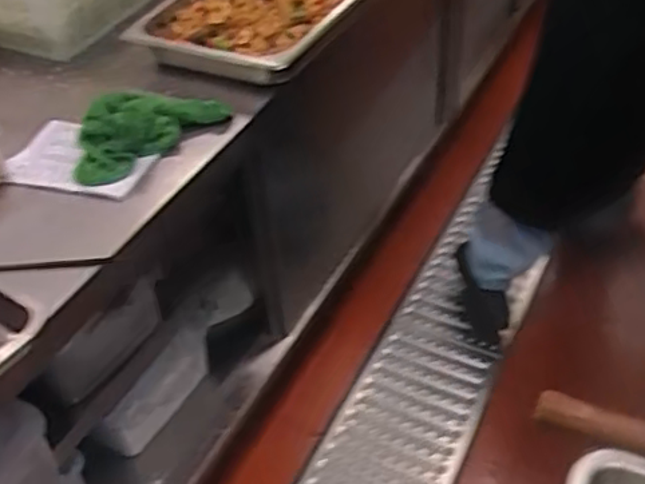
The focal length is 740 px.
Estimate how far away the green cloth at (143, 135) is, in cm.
106.9
